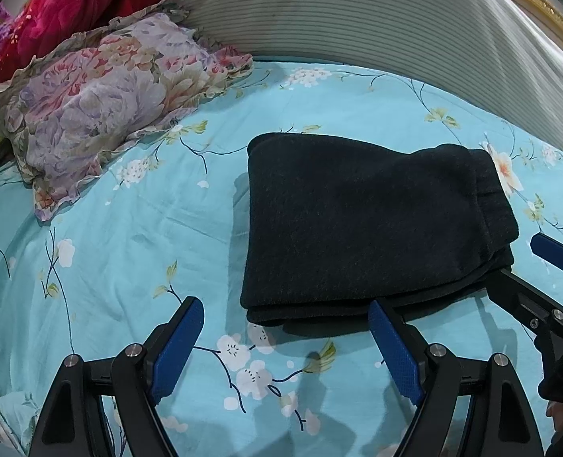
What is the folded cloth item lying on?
It is lying on a bedsheet with a flower pattern.
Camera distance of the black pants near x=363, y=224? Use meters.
0.165 m.
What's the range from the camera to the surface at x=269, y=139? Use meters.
0.214 m.
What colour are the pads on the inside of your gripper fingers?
The pads are blue.
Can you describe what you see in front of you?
A folded piece of dark fabric lies on a light blue floral bedsheet, with a ruffled floral pillow at the upper left and black and blue gripper fingers at the bottom and right edges.
